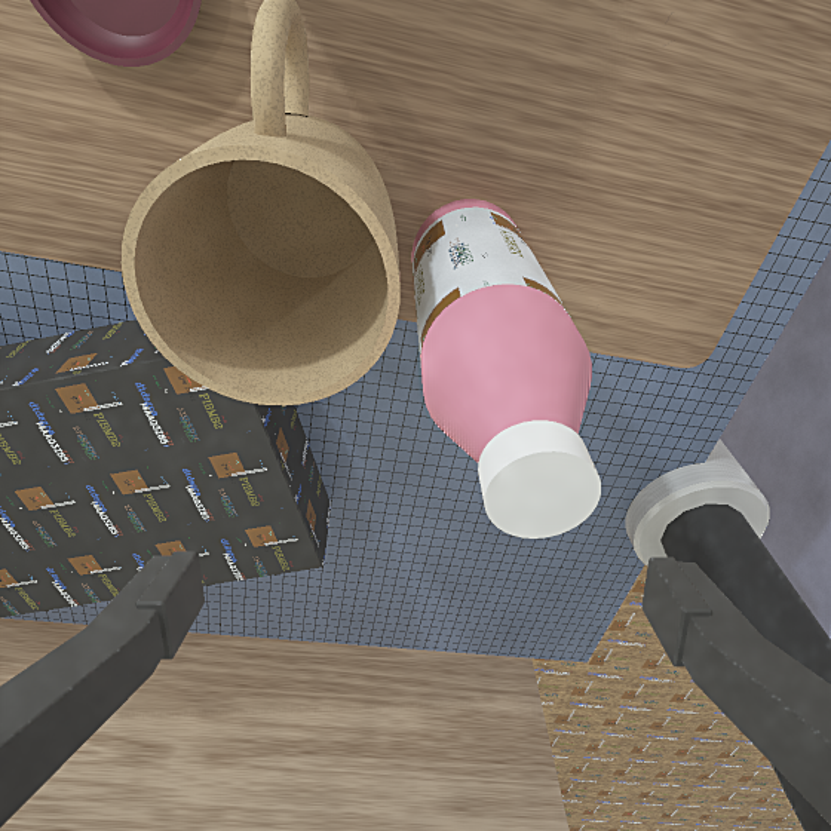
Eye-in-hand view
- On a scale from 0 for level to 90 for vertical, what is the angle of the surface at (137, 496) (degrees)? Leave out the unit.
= 0
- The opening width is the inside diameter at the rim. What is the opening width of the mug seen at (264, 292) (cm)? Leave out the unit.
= 8.2
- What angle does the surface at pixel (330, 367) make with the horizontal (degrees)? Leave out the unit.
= 90
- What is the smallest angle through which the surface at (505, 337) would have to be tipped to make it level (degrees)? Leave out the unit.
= 67
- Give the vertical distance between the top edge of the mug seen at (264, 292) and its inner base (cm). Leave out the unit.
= 10.4
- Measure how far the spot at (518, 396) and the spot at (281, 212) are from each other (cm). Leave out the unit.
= 17.6
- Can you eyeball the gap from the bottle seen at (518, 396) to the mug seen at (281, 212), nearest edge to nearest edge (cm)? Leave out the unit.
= 1.1
